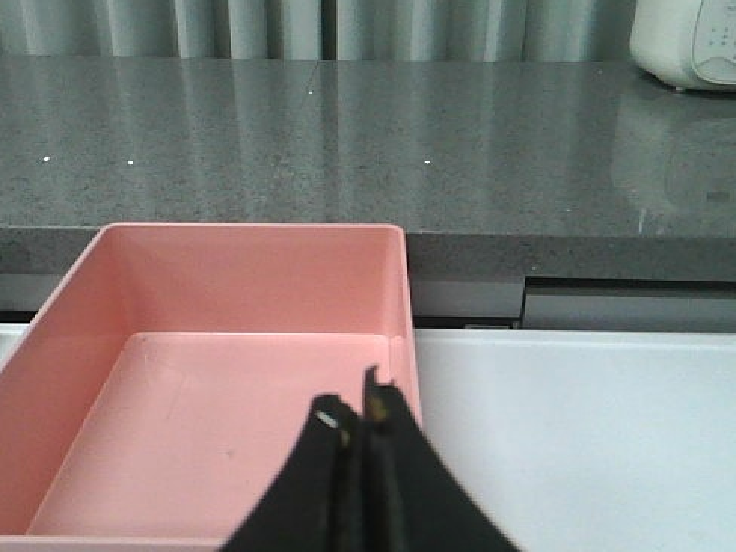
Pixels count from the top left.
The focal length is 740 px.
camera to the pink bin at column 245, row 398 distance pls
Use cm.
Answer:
About 55 cm.
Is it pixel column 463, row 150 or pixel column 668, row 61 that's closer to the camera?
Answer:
Pixel column 463, row 150 is closest.
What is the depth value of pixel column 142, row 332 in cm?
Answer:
63 cm.
